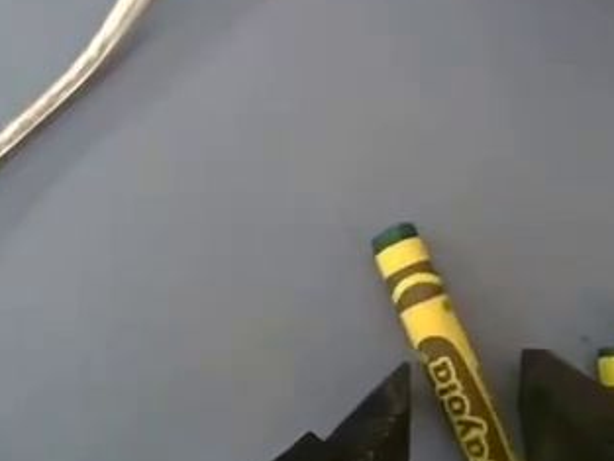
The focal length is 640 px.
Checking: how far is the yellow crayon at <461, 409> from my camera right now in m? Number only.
0.095
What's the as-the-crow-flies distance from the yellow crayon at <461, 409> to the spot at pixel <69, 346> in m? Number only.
0.066
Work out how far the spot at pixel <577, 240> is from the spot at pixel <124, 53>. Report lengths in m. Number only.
0.087
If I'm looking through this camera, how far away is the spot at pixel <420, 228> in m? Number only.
0.106
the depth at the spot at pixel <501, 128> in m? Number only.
0.108
